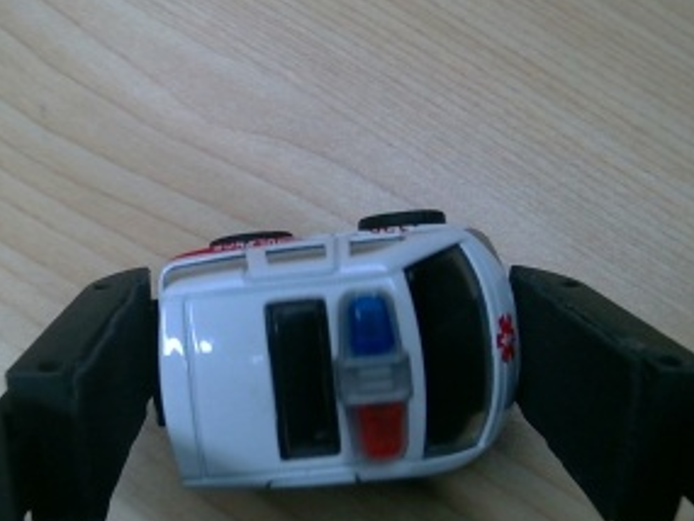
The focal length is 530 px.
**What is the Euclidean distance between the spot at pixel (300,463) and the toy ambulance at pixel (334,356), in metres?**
0.019 metres.

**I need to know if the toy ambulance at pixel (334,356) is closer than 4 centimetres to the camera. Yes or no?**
No.

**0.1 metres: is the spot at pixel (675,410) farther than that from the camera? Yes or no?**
No.

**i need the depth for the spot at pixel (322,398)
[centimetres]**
8.2 centimetres.

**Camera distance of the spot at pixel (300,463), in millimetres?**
84 millimetres.

